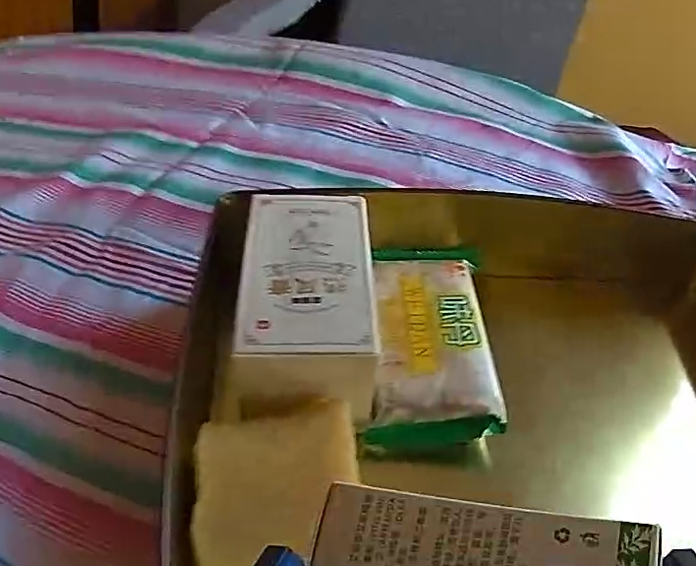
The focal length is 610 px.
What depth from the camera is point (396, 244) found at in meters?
0.30

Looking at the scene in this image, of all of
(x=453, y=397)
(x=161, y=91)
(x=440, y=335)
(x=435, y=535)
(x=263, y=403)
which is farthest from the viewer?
(x=161, y=91)

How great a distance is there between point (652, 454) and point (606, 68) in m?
0.81

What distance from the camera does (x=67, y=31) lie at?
0.99 metres

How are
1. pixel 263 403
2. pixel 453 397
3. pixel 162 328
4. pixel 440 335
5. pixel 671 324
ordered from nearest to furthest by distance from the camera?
pixel 263 403 → pixel 453 397 → pixel 440 335 → pixel 162 328 → pixel 671 324

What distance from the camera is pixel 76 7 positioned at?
3.224 ft

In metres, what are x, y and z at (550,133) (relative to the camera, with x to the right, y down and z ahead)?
(0.156, -0.124, 0.458)

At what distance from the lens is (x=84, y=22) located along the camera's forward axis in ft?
3.29

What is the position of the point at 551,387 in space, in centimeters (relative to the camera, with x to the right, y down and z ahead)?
(9.4, 4.8, 26.5)

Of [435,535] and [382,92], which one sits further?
[382,92]

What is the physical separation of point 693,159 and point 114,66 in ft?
1.83

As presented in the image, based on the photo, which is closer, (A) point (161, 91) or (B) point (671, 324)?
(B) point (671, 324)

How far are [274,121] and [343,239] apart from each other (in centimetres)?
20.9

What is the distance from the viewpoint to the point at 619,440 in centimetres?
24.5

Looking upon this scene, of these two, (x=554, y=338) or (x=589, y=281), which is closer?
(x=554, y=338)

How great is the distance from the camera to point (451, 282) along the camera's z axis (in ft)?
0.93

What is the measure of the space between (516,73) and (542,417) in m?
0.80

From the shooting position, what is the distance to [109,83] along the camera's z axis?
476mm

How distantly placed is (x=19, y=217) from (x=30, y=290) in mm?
77

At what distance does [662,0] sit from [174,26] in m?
1.06

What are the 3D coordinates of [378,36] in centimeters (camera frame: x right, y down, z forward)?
(3.5, -41.5, 96.1)

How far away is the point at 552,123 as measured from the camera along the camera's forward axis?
0.47 m

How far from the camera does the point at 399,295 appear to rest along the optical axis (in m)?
0.28
